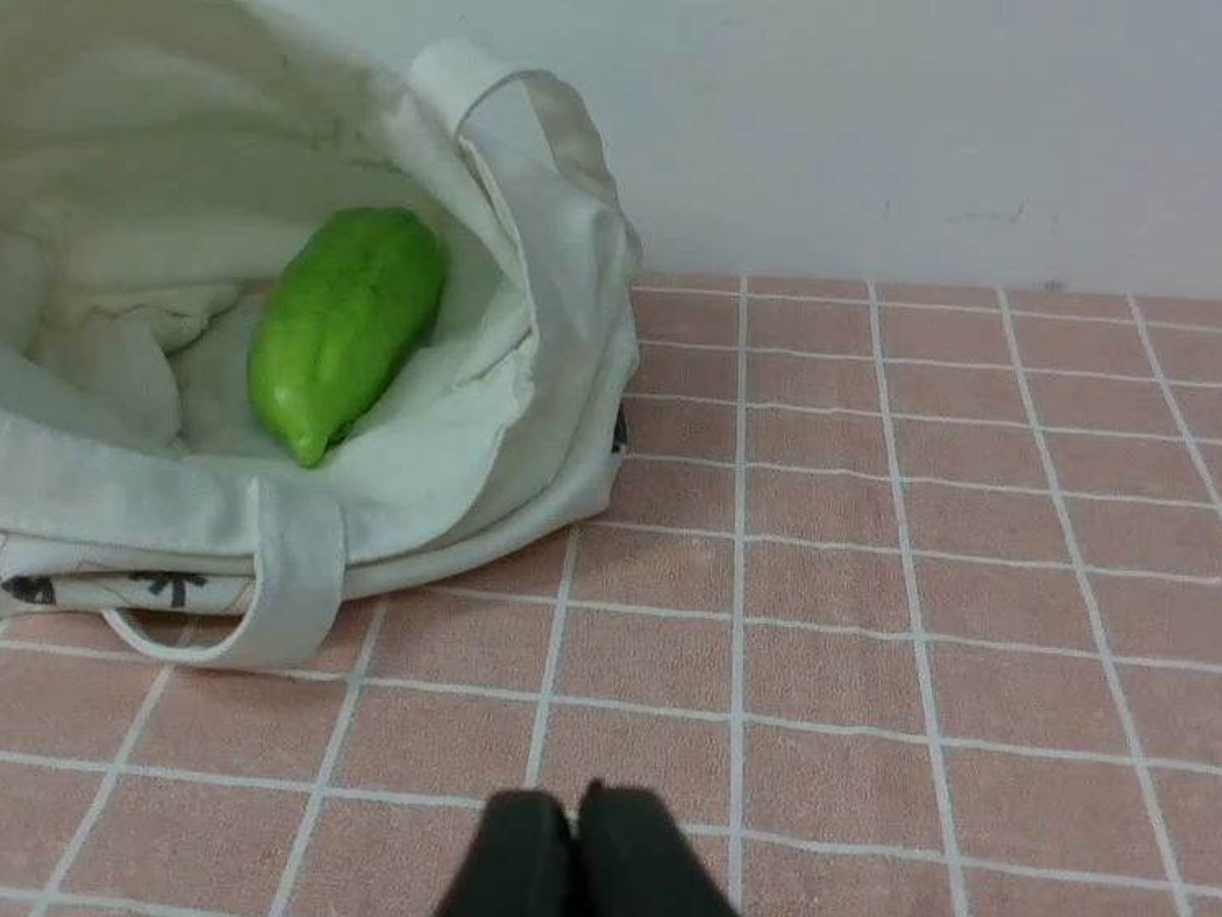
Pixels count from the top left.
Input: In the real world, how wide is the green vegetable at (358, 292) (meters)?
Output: 0.041 meters
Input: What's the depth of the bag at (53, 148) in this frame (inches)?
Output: 15.6 inches
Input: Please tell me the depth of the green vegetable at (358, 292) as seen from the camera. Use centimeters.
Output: 41.4 centimeters
